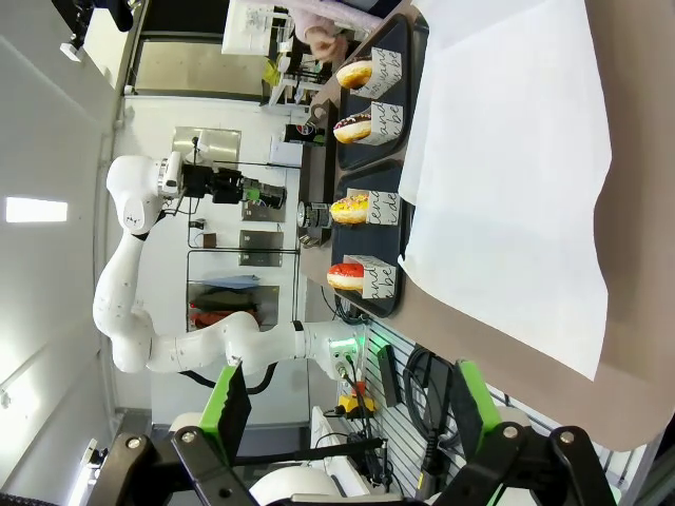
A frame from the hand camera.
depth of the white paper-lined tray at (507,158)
352 millimeters.
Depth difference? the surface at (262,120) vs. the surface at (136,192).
2147 millimeters.
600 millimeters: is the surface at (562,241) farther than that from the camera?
No.
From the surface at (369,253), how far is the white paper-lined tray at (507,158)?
371 millimeters.
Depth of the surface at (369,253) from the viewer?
693 millimeters.
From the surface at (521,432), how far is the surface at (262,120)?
3135 millimeters.
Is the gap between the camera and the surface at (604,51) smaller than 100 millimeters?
No.
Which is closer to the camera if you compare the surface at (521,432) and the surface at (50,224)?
The surface at (521,432).
